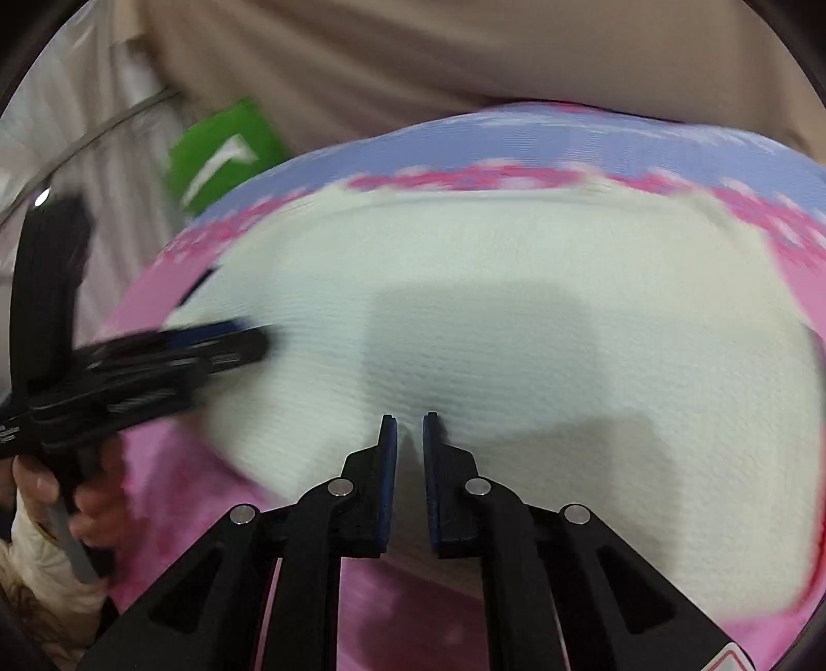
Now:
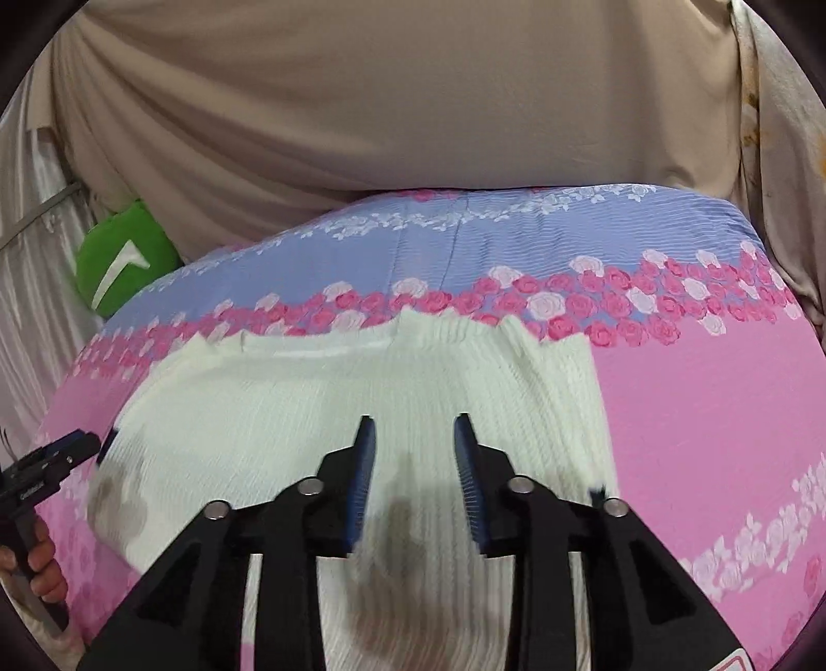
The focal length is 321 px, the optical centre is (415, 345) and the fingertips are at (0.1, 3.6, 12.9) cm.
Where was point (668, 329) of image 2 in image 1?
[812, 262]
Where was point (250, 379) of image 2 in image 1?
[408, 215]
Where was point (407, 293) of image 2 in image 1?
[579, 171]
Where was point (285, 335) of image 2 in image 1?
[444, 190]
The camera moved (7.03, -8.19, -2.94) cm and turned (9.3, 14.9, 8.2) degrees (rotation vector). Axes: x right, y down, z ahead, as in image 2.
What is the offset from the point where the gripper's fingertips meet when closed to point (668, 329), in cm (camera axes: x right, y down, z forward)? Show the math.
Match in image 1: (812, 262)
Lens distortion: too large to triangulate
Estimated depth ≈ 21.8 cm
Right of the camera ≈ 22.5 cm
Down from the camera ≈ -1.5 cm
From the fingertips = (right, down, depth) − fingertips = (22.5, -1.5, 21.8) − (0.1, 3.6, 12.9) = (22.4, -5.1, 8.9) cm
Between the fingers? no
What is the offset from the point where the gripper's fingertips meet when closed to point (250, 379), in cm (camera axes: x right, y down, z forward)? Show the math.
Match in image 1: (408, 215)
Lens distortion: too large to triangulate
Estimated depth ≈ 24.9 cm
Right of the camera ≈ -14.2 cm
Down from the camera ≈ 2.9 cm
From the fingertips = (right, down, depth) − fingertips = (-14.2, 2.9, 24.9) − (0.1, 3.6, 12.9) = (-14.3, -0.7, 12.0) cm
Between the fingers? no
